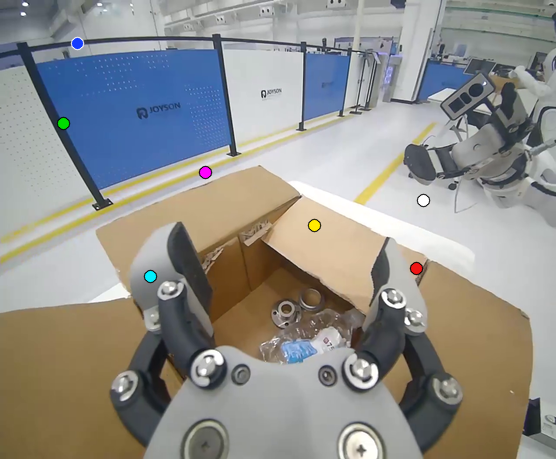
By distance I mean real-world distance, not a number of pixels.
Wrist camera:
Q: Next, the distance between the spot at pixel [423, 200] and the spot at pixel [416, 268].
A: roughly 2.04 m
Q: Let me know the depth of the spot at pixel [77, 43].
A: It's roughly 1.25 m from the lens.
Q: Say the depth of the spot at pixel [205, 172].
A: 2.27 m or so.
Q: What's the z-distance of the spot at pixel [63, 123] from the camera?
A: Approximately 1.34 m.
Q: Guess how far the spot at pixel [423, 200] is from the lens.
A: It's roughly 1.92 m from the lens.
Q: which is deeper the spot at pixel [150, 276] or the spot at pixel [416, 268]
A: Farther: the spot at pixel [416, 268]
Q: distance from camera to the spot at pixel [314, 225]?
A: The camera is 0.35 m from the spot at pixel [314, 225].
